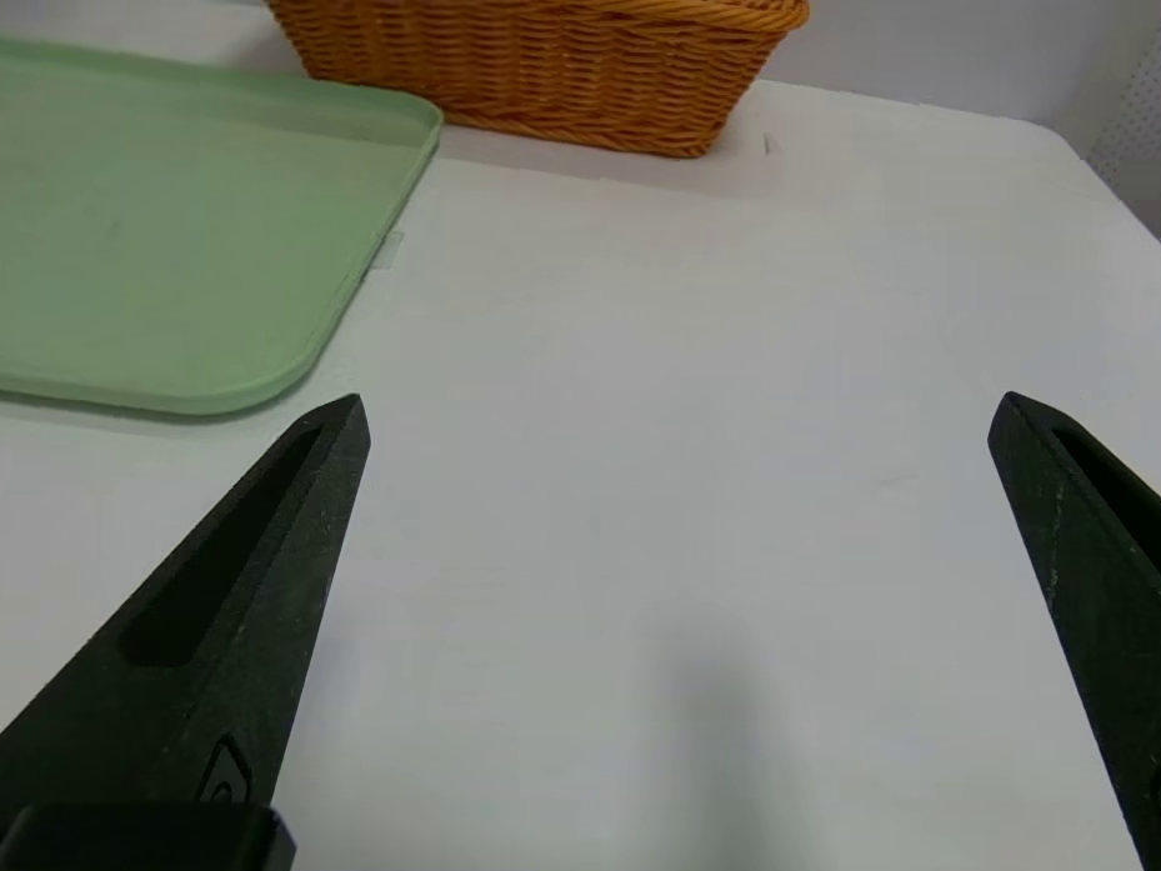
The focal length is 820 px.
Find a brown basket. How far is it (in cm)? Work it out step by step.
Pixel: (607, 73)
Opposite edges: (318, 78), (754, 78)
Size in pixels = 754 - 318 = 436 px
Real size ≈ 23.4 cm
Depth = focal length · real size / size in pixels = 820 · 23.4 / 436 = 44.0 cm
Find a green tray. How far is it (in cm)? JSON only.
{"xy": [96, 220], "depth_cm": 33.0}
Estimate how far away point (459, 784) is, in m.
0.174
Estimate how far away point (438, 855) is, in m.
0.163
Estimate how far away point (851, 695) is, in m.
0.203
